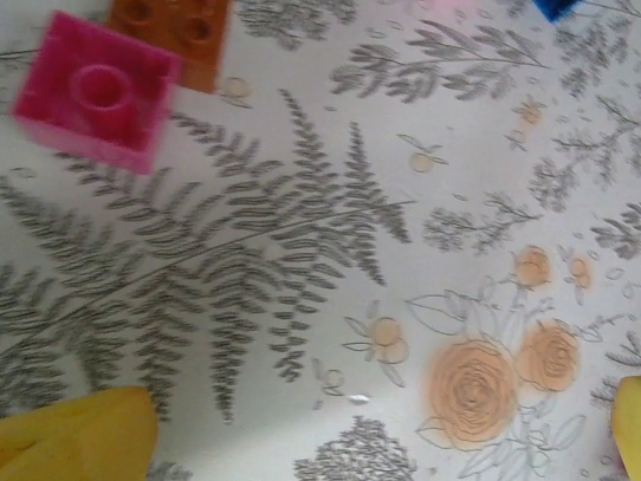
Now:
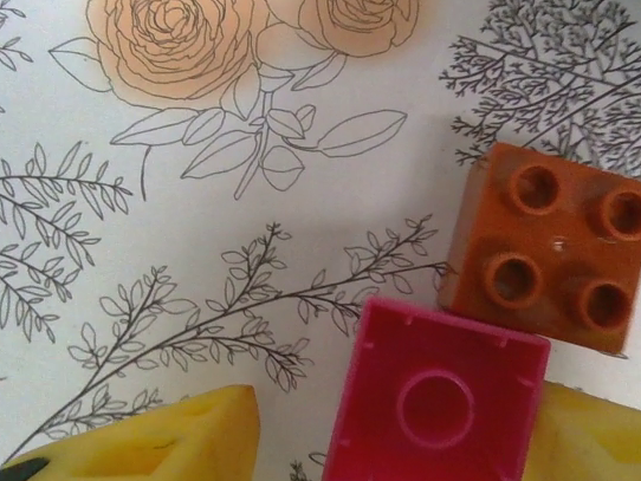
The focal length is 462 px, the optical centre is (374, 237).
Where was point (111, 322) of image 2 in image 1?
out of view
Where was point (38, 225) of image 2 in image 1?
out of view
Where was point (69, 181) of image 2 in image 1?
out of view
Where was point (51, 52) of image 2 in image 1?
out of view
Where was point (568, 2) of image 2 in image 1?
out of view
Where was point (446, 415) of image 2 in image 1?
[91, 83]
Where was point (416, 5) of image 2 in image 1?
out of view
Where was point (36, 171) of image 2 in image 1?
out of view
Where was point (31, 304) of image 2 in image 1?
out of view
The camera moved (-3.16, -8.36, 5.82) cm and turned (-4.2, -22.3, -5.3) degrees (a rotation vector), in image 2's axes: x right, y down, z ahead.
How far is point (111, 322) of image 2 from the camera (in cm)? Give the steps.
Same point in image 1: out of view, so can't triangulate
Depth ≈ 9.8 cm
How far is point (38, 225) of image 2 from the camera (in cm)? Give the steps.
Same point in image 1: out of view, so can't triangulate
Depth ≈ 9.8 cm
